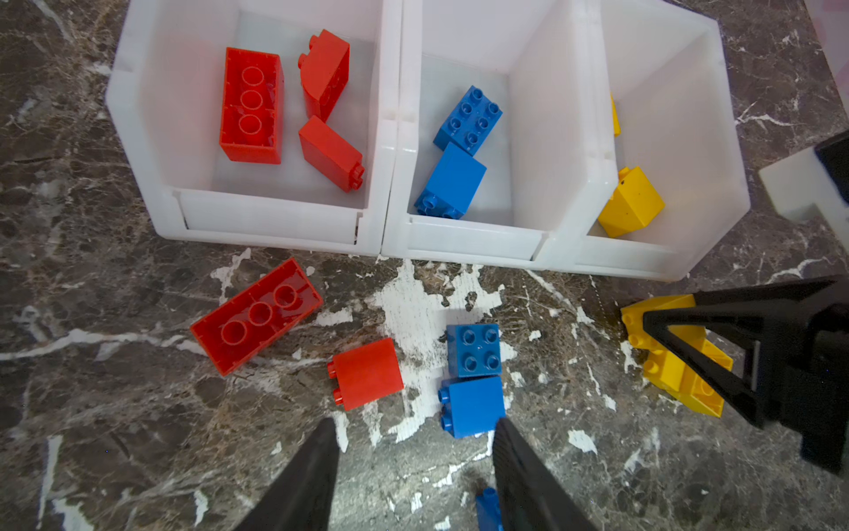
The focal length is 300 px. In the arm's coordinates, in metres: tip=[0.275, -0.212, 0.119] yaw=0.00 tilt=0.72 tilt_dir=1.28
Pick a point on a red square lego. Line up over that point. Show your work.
Red square lego: at (366, 373)
Going straight down, the gripper lands at: (373, 387)
Offset right in the picture ≈ -0.004 m
Offset up in the picture ≈ 0.008 m
Picture right, in the arm's axes = (cos(yaw), sin(yaw)) = (cos(0.00), sin(0.00)) = (1.000, 0.000)
Picture up, in the arm's axes = (-sin(yaw), cos(yaw)) = (0.000, 1.000)
Move = offset right × picture right + offset up × picture up = -0.004 × (1.000, 0.000) + 0.008 × (0.000, 1.000) = (-0.004, 0.008) m
Target = tip + move = (0.275, -0.212) + (-0.004, 0.008) = (0.271, -0.204) m
Distance to move = √((-0.004)² + 0.008²) = 0.009 m
Already lined up (within 0.02 m)? 0.009 < 0.02, so yes
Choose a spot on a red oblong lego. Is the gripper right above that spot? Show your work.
Red oblong lego: at (255, 315)
Going straight down, the gripper lands at: (373, 387)
Offset right in the picture ≈ -0.069 m
Offset up in the picture ≈ 0.040 m
Picture right, in the arm's axes = (cos(yaw), sin(yaw)) = (cos(0.00), sin(0.00)) = (1.000, 0.000)
Picture up, in the arm's axes = (-sin(yaw), cos(yaw)) = (0.000, 1.000)
Move = offset right × picture right + offset up × picture up = -0.069 × (1.000, 0.000) + 0.040 × (0.000, 1.000) = (-0.069, 0.040) m
Target = tip + move = (0.275, -0.212) + (-0.069, 0.040) = (0.206, -0.172) m
Distance to move = √((-0.069)² + 0.040²) = 0.080 m
Lined up (within 0.02 m)? 0.080 ≥ 0.02, so no
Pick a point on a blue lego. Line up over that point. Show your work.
Blue lego: at (472, 405)
Going straight down, the gripper lands at: (373, 387)
Offset right in the picture ≈ 0.066 m
Offset up in the picture ≈ -0.014 m
Picture right, in the arm's axes = (cos(yaw), sin(yaw)) = (cos(0.00), sin(0.00)) = (1.000, 0.000)
Picture up, in the arm's axes = (-sin(yaw), cos(yaw)) = (0.000, 1.000)
Move = offset right × picture right + offset up × picture up = 0.066 × (1.000, 0.000) + (-0.014) × (0.000, 1.000) = (0.066, -0.014) m
Target = tip + move = (0.275, -0.212) + (0.066, -0.014) = (0.341, -0.226) m
Distance to move = √(0.066² + (-0.014)²) = 0.067 m
Already lined up (within 0.02 m)? 0.067 ≥ 0.02, so no
